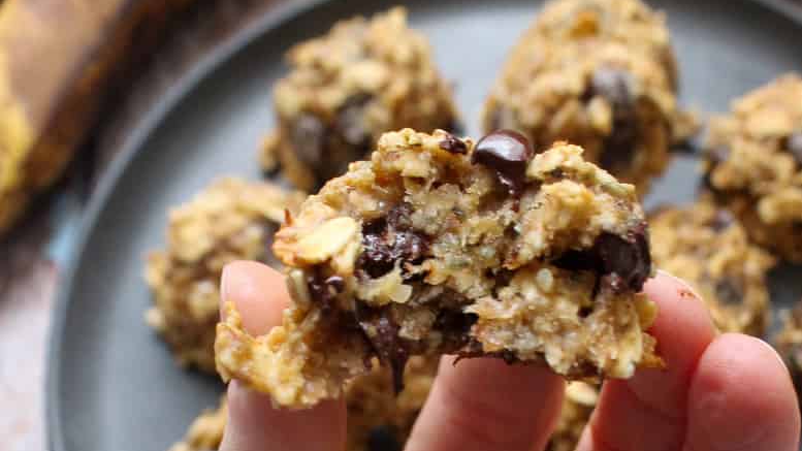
Query: how much further is the surface at [350, 84] than the oatmeal cookie at [453, 268] from the cam
Answer in a sentence.
Result: Measured from the camera, the surface at [350, 84] sits behind the oatmeal cookie at [453, 268] by 12.2 cm.
Query: Estimate the camera's range to the surface at [630, 340]. Answer in a sentence.
Result: The distance between the camera and the surface at [630, 340] comes out to 23.8 cm.
Query: From where this photo was taken, how far away is the surface at [126, 86]? Answer in a sentence.
Result: The surface at [126, 86] sits 42.5 cm from the camera.
